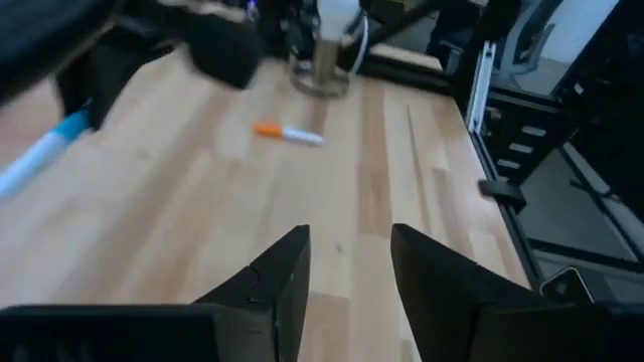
> How far away does the spot at (165,27) sit from the point where this was shot (m)?
The distance from the camera to the spot at (165,27) is 0.180 metres.
> Depth to the spot at (597,185), please. Give it in m.
The range from the camera to the spot at (597,185) is 2.072 metres.
> Range to the spot at (238,169) (m)?
The estimated depth of the spot at (238,169) from the camera is 0.359 metres.
> how much further is the spot at (564,16) than the spot at (424,243) from the cam
Give it in m.
The offset in depth of the spot at (564,16) relative to the spot at (424,243) is 2.677 metres.
> depth of the spot at (492,140)
Give it in m.
From where the picture was taken, the spot at (492,140) is about 0.648 metres away.
> Find the depth of the spot at (450,109). Give it in m.
Along the camera's viewing axis, the spot at (450,109) is 0.576 metres out.
